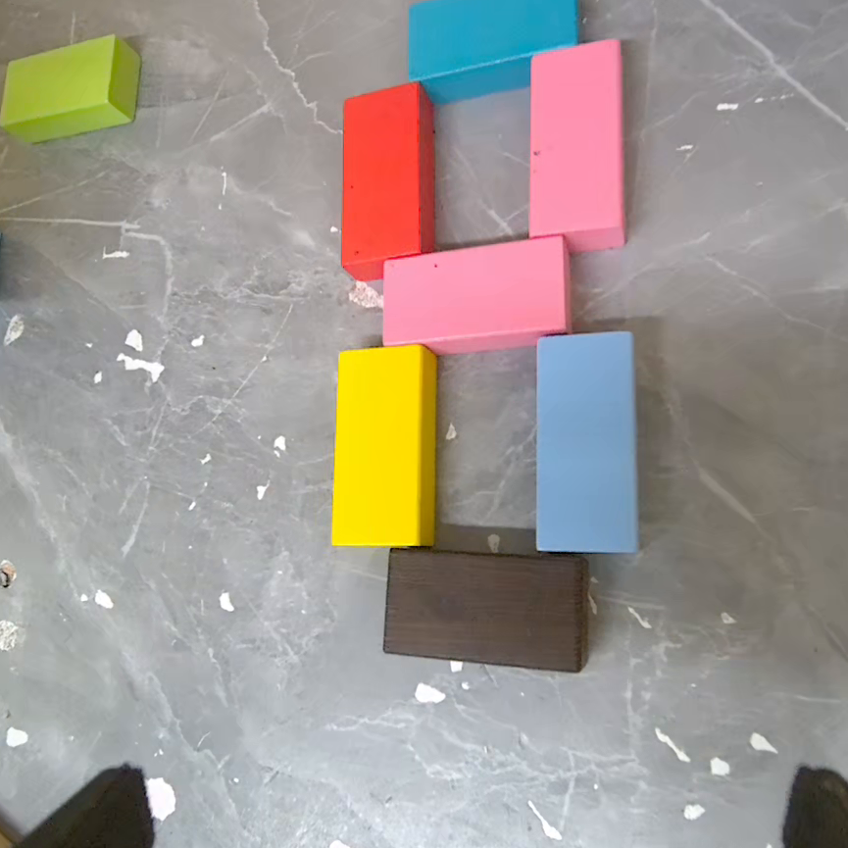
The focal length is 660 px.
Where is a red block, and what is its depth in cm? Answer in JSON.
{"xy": [383, 120], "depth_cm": 22.9}
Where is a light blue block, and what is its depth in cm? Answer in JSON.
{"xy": [585, 365], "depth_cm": 19.5}
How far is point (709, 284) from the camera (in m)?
0.203
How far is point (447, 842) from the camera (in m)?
0.198
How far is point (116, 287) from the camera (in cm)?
27.1
